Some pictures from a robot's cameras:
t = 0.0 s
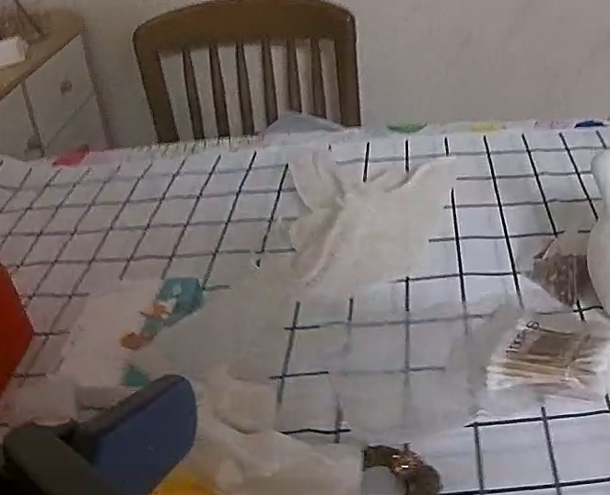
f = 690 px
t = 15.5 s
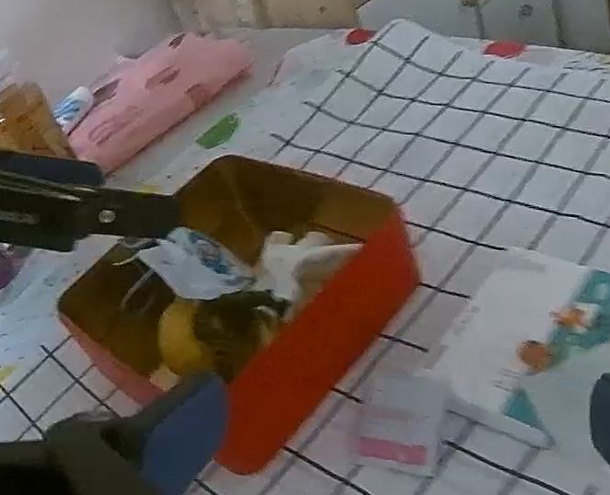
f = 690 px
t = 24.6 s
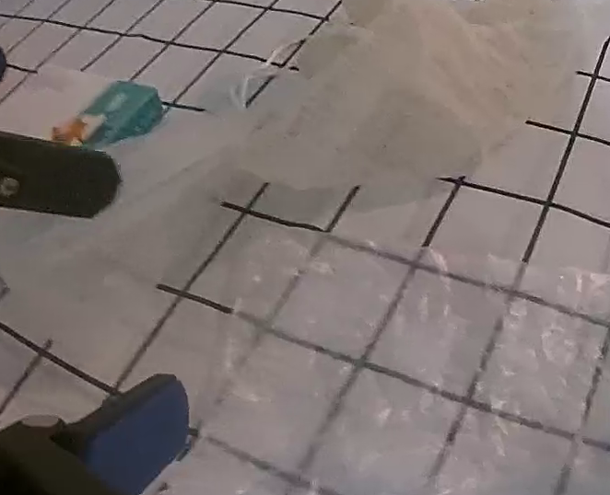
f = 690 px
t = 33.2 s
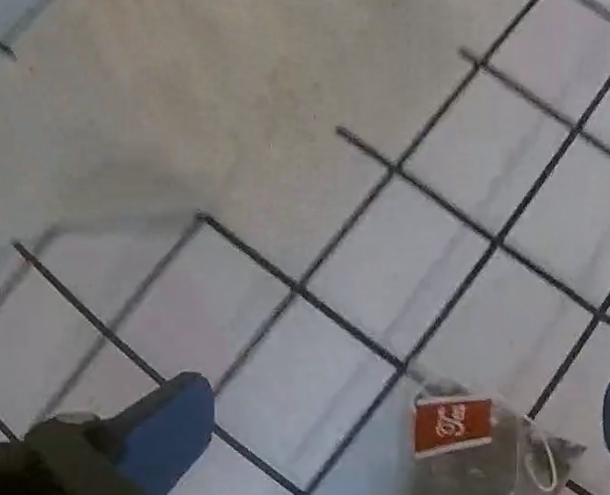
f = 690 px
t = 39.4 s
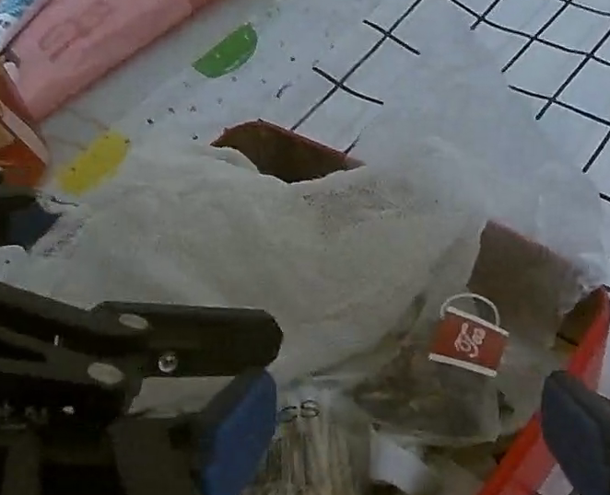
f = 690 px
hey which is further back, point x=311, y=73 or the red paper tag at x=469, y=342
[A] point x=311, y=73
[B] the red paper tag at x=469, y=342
[A]
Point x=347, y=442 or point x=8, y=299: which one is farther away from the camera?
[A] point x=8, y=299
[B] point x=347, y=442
[B]
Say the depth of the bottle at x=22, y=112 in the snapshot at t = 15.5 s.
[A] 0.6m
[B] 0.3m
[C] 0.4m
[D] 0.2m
[A]
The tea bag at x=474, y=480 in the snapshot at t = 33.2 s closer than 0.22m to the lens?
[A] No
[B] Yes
[B]
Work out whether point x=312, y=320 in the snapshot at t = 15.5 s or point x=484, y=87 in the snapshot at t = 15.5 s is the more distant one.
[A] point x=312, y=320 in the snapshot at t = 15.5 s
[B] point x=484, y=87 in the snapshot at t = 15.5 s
[B]
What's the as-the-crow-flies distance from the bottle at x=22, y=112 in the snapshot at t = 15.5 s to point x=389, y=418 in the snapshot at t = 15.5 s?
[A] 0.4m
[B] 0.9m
[A]
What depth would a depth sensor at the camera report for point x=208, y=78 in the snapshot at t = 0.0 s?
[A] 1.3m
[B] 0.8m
[A]
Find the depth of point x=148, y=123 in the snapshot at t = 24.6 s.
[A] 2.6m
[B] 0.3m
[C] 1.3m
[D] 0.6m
[B]
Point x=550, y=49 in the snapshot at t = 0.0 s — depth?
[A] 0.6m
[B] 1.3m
[B]
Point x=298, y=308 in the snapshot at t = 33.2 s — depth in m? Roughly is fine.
0.2m
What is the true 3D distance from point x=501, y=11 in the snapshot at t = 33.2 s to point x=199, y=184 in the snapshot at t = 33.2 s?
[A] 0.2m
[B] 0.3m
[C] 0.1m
[C]
